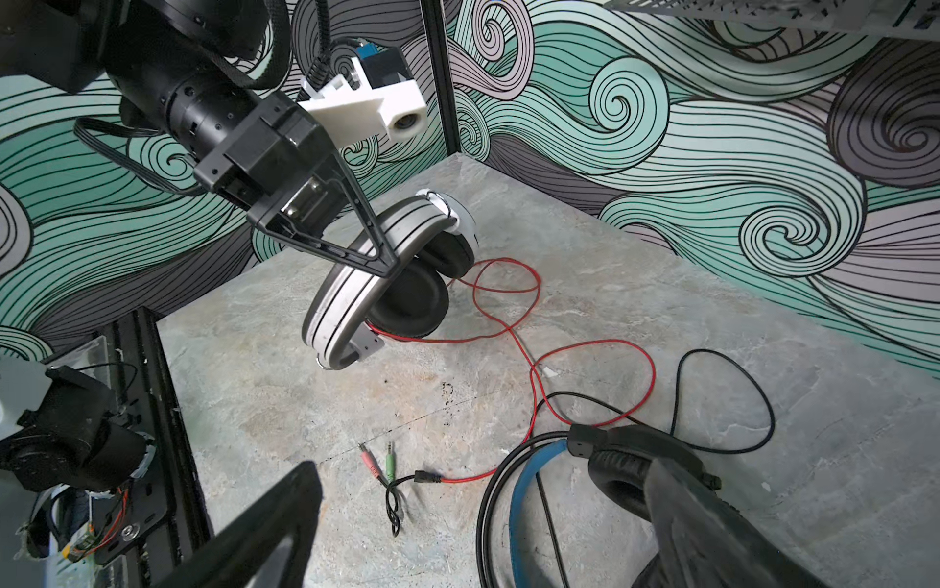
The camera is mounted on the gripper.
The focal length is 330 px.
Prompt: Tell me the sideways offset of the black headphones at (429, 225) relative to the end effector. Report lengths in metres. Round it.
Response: Probably 0.04 metres left.

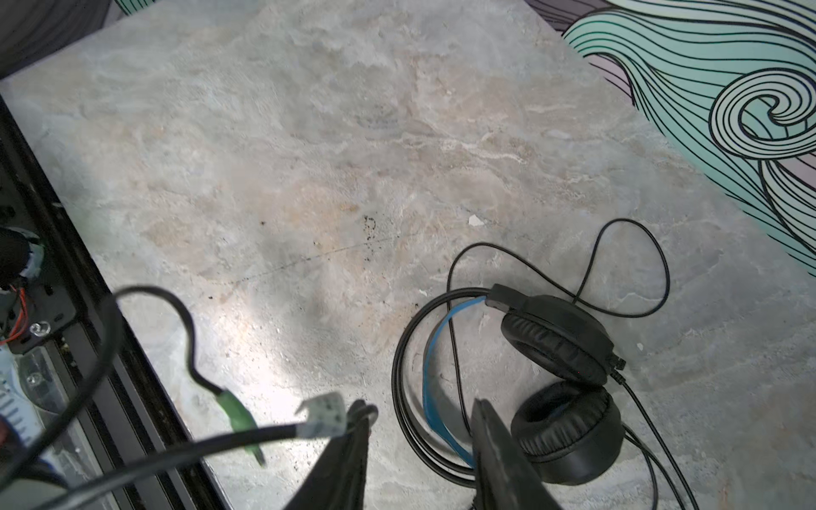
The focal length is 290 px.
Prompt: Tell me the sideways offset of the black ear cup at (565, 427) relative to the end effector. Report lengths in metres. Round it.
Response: Probably 0.12 metres right.

